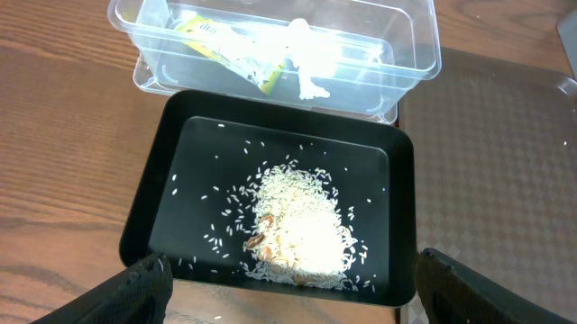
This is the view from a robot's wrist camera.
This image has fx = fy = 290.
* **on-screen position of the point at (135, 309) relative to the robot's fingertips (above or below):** below
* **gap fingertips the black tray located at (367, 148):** 283 millimeters
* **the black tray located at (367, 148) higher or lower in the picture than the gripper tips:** higher
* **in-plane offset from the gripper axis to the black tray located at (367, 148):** right by 93 millimeters, down by 69 millimeters
